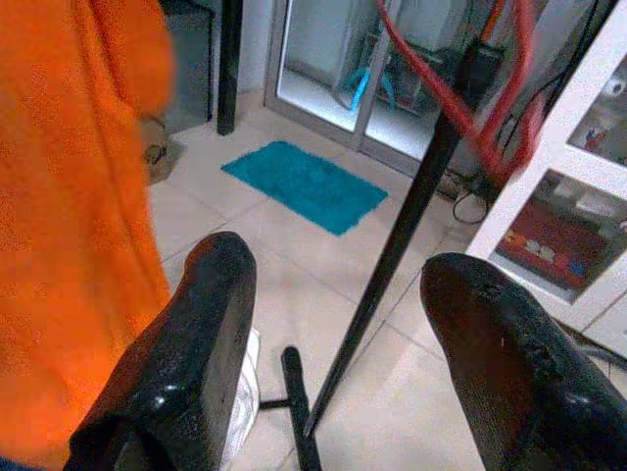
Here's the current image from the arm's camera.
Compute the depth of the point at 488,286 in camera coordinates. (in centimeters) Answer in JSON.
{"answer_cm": 7.9}

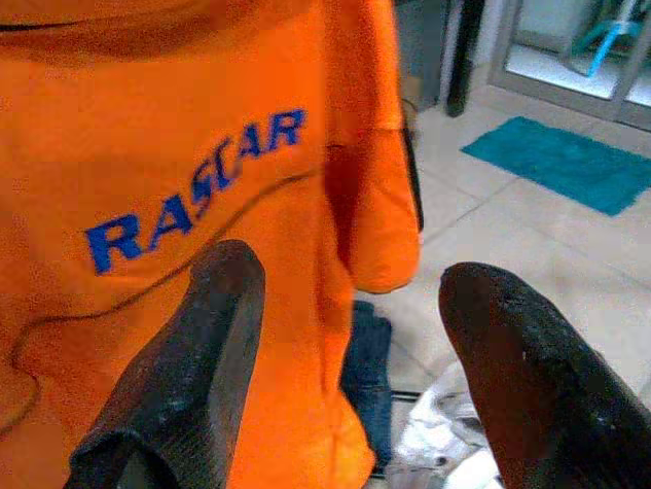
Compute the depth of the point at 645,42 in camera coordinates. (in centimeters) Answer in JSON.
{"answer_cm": 129.4}

